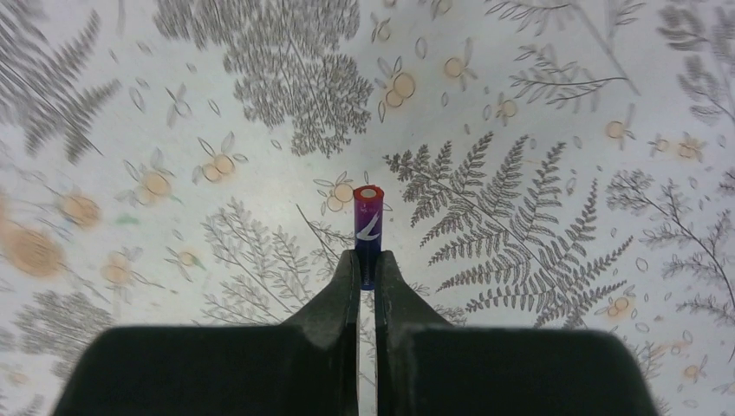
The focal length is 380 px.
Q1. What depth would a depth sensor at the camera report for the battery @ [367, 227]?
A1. 13.2 cm

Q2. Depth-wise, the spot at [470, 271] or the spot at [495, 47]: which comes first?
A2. the spot at [495, 47]

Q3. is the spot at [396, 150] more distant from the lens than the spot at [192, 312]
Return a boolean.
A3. false

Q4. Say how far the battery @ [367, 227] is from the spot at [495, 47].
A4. 10.7 cm

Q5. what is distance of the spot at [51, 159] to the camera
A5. 18.3 cm

